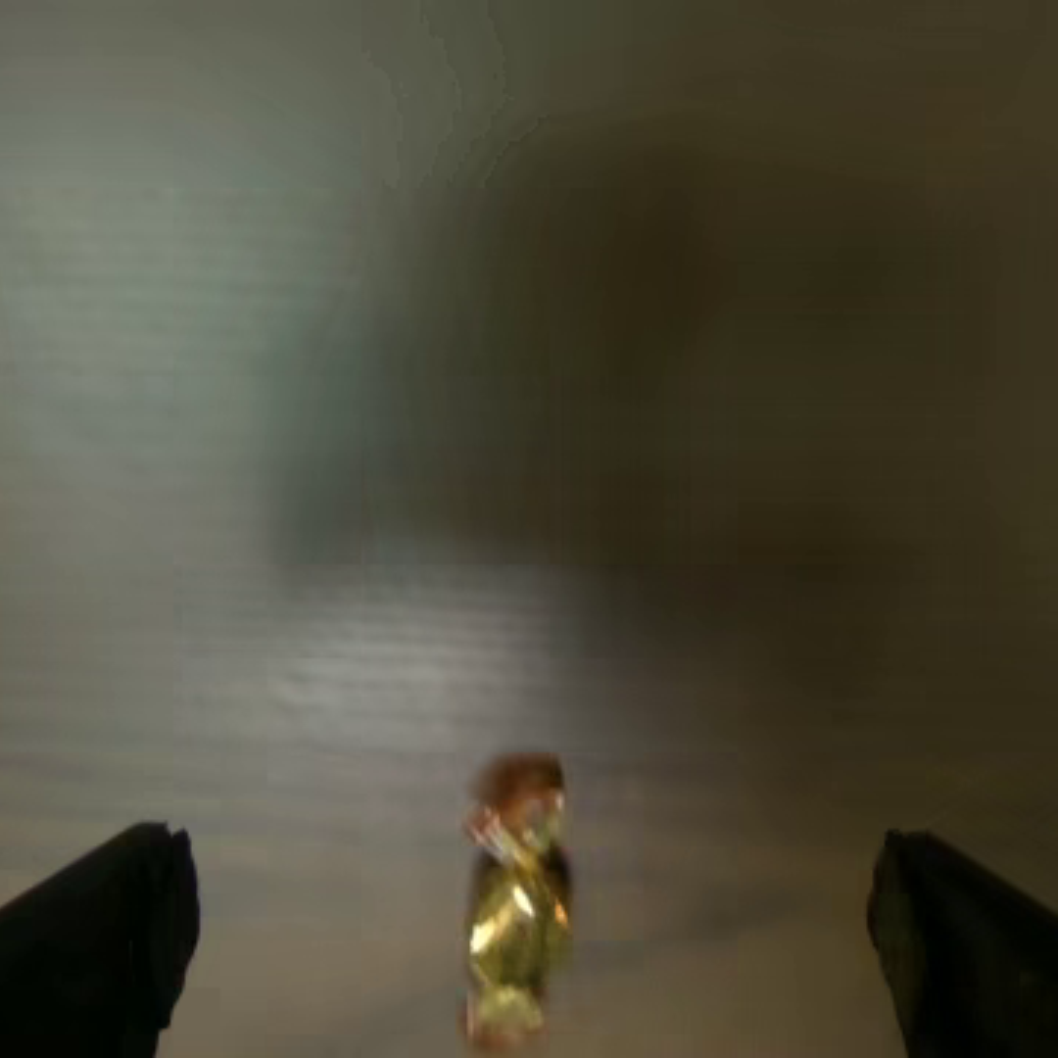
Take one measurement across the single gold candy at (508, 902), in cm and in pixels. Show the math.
True size ≈ 2.7 cm
Edge pixels: (468, 902), (571, 902)
Size in the image = 571 - 468 = 103 px
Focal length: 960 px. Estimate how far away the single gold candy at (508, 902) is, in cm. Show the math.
Distance from the camera = focal length · true size / size in the image = 960 · 2.7 / 103 = 25.2 cm
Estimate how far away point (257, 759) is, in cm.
24.8
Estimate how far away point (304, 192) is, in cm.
23.2
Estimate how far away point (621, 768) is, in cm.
25.3
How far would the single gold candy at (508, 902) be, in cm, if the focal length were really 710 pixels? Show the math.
Distance from the camera = focal length · true size / size in the image = 710 · 2.7 / 103 = 18.6 cm
